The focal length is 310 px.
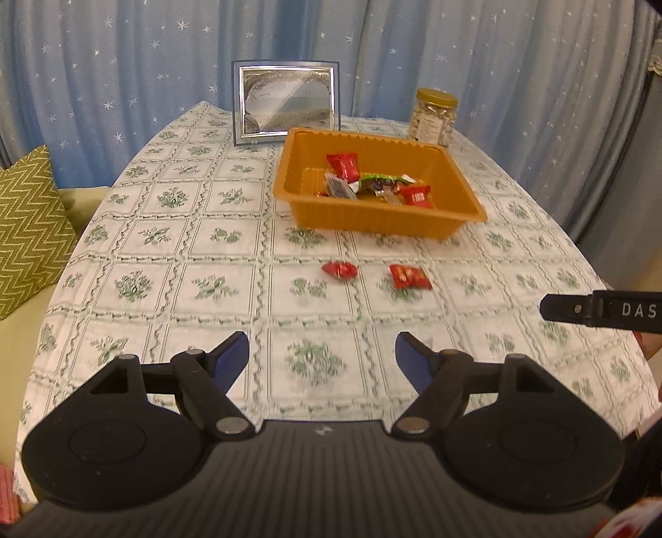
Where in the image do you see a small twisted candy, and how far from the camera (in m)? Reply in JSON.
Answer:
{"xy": [339, 270], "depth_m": 0.326}

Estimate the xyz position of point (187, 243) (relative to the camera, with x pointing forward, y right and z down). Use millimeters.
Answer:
(356, -168, -23)

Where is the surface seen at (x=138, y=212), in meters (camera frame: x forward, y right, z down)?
(0.393, -0.271, -0.073)

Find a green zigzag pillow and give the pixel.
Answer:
(29, 224)

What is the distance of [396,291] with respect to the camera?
0.332 metres

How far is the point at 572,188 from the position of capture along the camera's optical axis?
101.6 cm

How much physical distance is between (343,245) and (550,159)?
1231 mm

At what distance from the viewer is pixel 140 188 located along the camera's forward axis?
42.9 cm

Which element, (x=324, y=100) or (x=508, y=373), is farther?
(x=324, y=100)

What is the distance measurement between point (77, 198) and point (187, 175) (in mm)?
583

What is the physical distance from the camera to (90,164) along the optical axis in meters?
0.814

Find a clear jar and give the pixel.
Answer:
(433, 117)

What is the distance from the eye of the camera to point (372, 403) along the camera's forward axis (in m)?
0.238

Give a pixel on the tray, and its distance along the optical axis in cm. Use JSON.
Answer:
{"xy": [375, 219], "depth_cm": 37.7}

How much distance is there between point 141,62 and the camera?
61.3 centimetres

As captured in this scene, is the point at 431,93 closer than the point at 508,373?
No

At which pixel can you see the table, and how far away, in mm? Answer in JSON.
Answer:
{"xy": [207, 248], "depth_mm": 353}

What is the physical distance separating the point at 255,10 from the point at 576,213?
59.94 inches

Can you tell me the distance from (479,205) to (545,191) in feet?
3.690

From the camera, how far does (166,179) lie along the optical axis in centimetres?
44.9

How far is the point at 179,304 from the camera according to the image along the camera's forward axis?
0.950ft

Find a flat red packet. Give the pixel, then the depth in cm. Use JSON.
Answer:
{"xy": [410, 276], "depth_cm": 33.1}

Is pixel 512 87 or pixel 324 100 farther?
pixel 512 87
